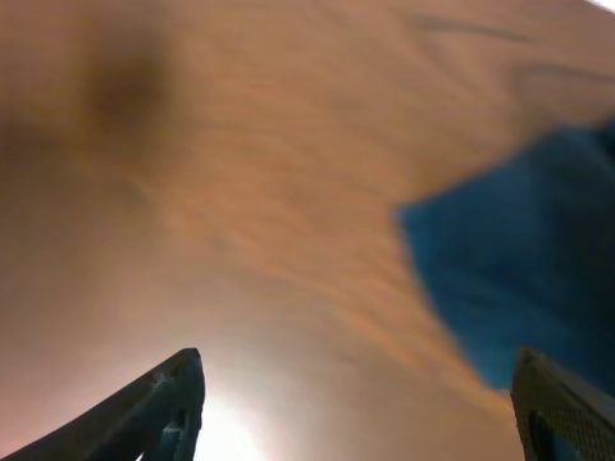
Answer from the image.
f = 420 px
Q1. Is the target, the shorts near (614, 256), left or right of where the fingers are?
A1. right

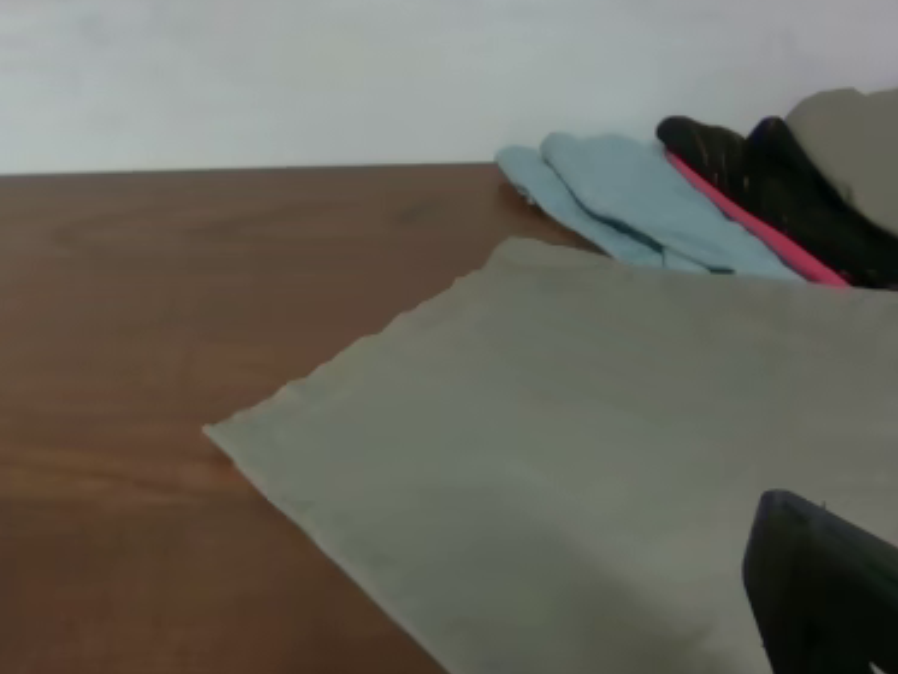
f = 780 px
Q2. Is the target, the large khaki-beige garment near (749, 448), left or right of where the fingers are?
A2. right

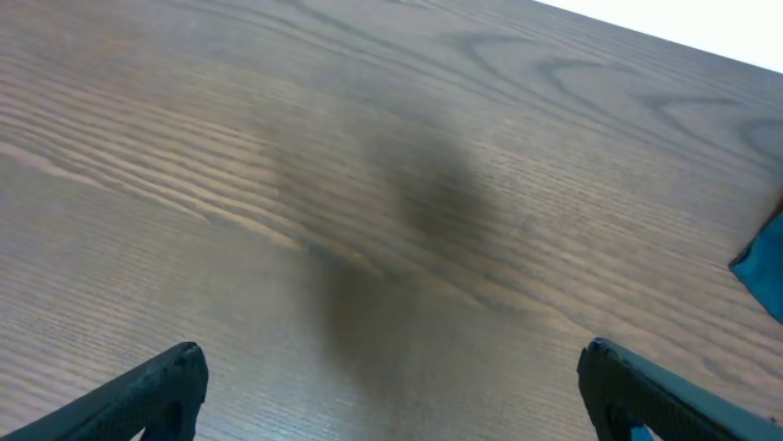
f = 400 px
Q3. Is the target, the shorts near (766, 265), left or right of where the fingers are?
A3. right

